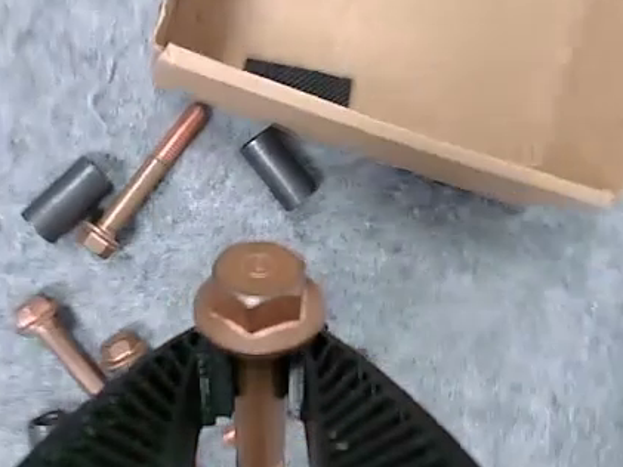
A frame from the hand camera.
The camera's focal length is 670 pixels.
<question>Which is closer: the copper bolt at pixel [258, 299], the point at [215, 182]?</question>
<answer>copper bolt at pixel [258, 299]</answer>
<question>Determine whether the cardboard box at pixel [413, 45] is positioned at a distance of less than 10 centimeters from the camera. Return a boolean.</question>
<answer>false</answer>
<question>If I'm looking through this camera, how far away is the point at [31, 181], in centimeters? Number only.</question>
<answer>27.0</answer>
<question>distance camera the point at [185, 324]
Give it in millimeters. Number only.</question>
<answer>292</answer>
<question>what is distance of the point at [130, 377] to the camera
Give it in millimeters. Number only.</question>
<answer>107</answer>
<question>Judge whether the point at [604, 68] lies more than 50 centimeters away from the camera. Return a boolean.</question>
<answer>false</answer>
